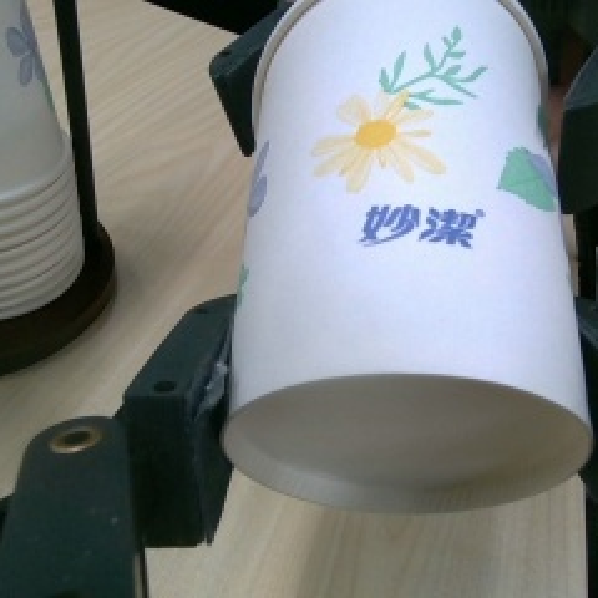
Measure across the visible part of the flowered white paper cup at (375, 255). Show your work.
Real size ≈ 4.4 cm
Edges: (245, 255), (564, 255)
Size in the image = 564 - 245 = 319 px
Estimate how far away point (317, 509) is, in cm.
18.7
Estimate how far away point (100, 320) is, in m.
0.222
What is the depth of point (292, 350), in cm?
6.1
